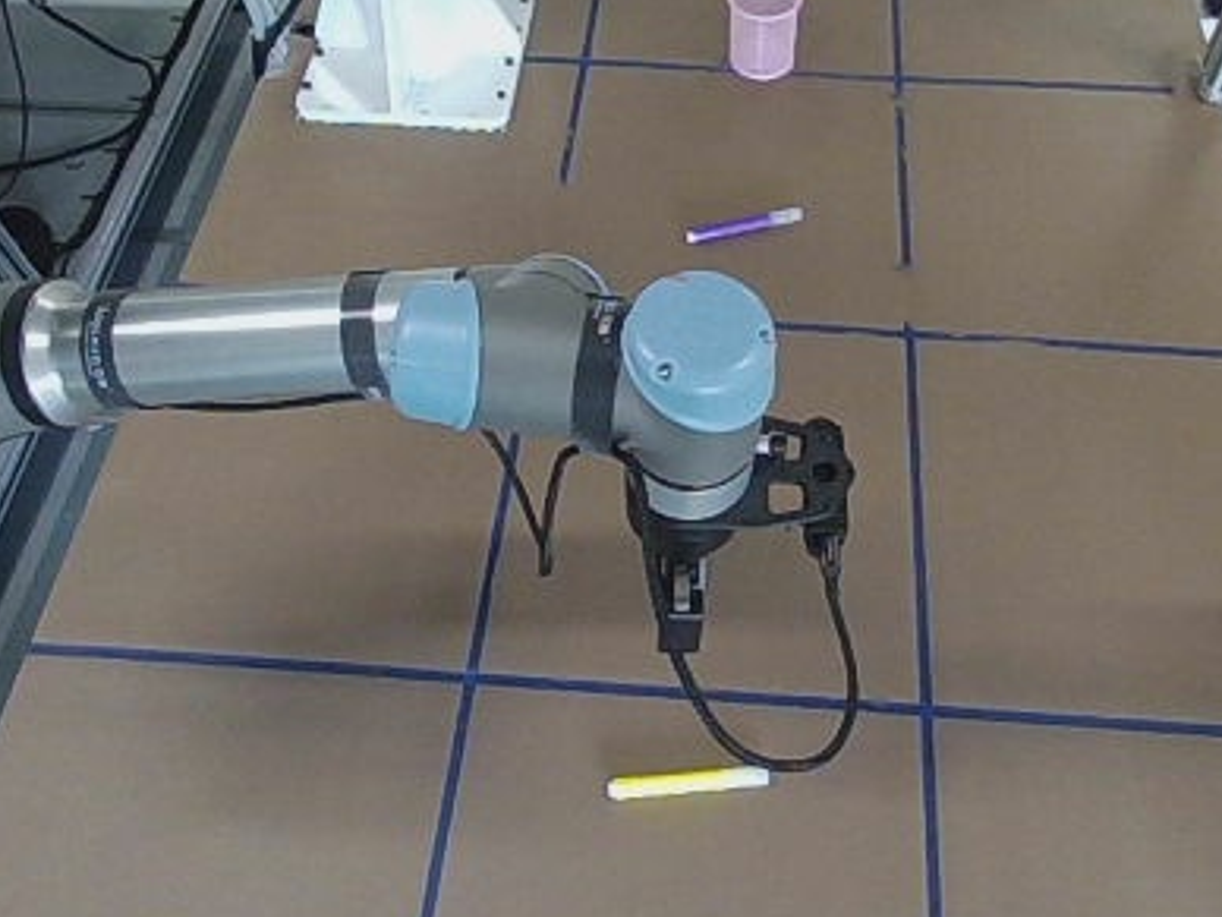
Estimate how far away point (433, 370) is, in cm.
57.8
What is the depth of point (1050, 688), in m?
1.02
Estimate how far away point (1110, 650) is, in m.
1.04
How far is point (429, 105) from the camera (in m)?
1.42
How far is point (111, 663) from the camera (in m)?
1.03
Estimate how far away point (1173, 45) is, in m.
1.50
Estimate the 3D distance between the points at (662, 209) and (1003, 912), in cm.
79.2
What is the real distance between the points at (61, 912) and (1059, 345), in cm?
104.3
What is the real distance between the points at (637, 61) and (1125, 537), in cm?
82.4
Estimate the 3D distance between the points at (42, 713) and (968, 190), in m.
1.08
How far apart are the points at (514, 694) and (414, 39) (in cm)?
79.0
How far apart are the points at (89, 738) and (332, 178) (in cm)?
65.8
